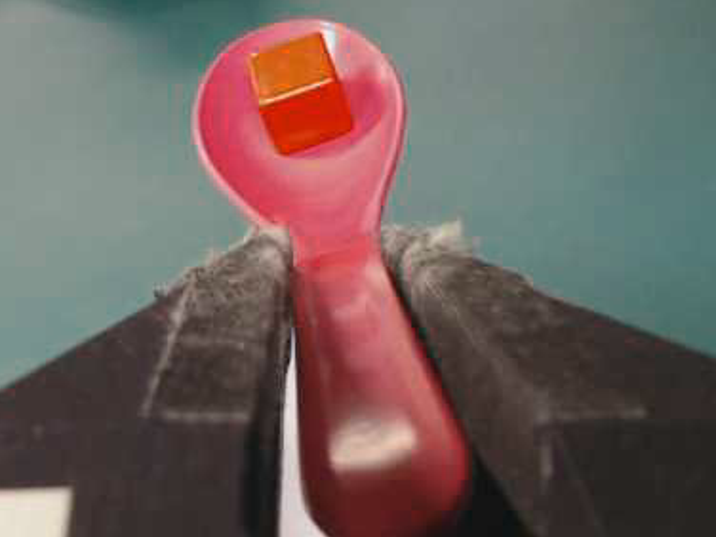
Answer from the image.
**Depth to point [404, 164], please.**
18.6 inches

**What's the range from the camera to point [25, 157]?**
20.2 inches

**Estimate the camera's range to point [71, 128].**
20.6 inches

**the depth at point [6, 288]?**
18.2 inches

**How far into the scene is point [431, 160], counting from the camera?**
18.6 inches

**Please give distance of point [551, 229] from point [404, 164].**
2.6 inches

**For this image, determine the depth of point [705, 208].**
17.1 inches

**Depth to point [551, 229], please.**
17.3 inches

